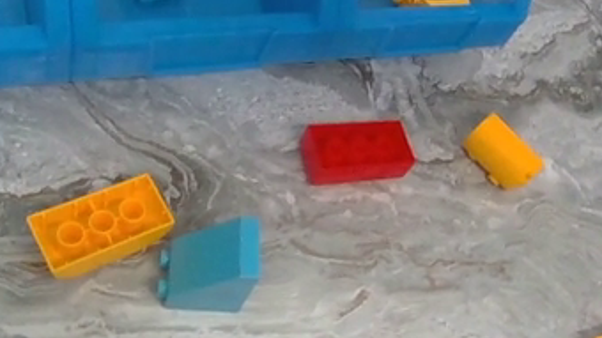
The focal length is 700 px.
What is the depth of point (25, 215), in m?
0.353
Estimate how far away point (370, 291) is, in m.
0.394
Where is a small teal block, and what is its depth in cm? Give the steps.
Location: (211, 264)
Edges: (208, 229), (208, 310)
Size in the image = 310 - 229 = 81 px
Real size ≈ 4.2 cm
Distance = focal length · real size / size in the image = 700 · 4.2 / 81 = 36.3 cm
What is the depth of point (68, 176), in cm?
37.2
